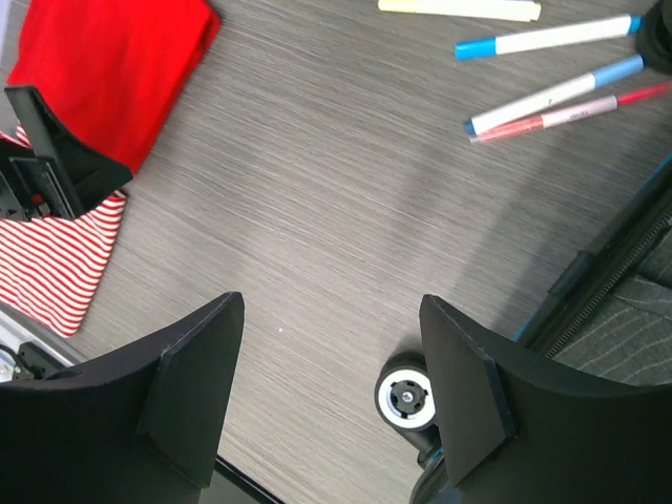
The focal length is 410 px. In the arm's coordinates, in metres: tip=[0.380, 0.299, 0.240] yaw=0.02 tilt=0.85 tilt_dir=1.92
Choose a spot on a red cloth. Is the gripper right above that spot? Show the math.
Red cloth: at (110, 63)
Where the gripper would land: (421, 253)
Gap right in the image ≈ -0.315 m
Gap up in the image ≈ 0.186 m
Image right, in the arm's axes = (cos(yaw), sin(yaw)) = (cos(0.02), sin(0.02)) = (1.000, 0.020)
Image up, in the arm's axes = (-sin(yaw), cos(yaw)) = (-0.020, 1.000)
Move = gap right * image right + gap up * image up = -0.315 * (1.000, 0.020) + 0.186 * (-0.020, 1.000) = (-0.319, 0.180) m
Goal = tip + move = (0.380, 0.299) + (-0.319, 0.180) = (0.061, 0.479) m
Distance to move = sqrt((-0.319)^2 + 0.180^2) = 0.366 m
Lined up (within 0.02 m)? 0.366 >= 0.02, so no
